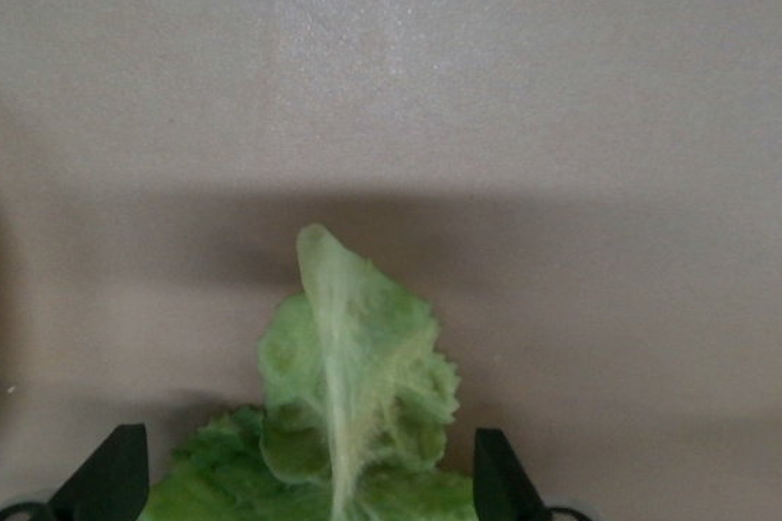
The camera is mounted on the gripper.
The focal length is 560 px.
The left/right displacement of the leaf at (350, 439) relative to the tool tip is 10 mm to the right.
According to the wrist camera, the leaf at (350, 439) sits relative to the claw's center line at 2 mm up.
